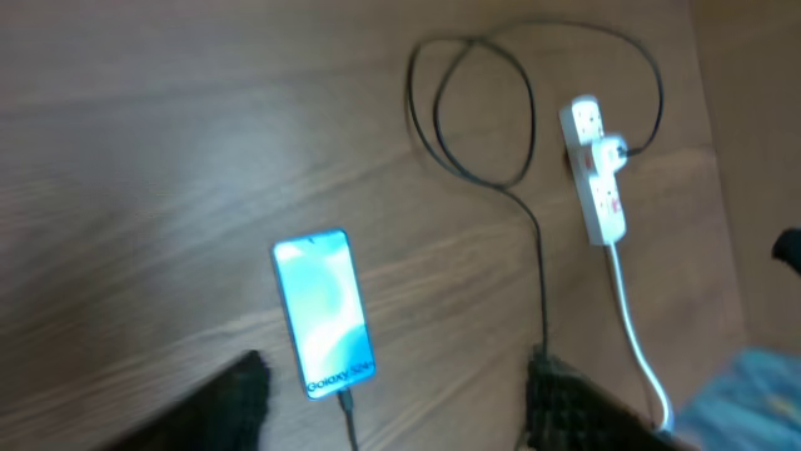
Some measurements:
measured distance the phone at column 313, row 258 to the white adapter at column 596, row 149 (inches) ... 15.4
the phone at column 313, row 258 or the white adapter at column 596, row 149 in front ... phone
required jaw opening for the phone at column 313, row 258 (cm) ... 7.5
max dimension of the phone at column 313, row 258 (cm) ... 15.7
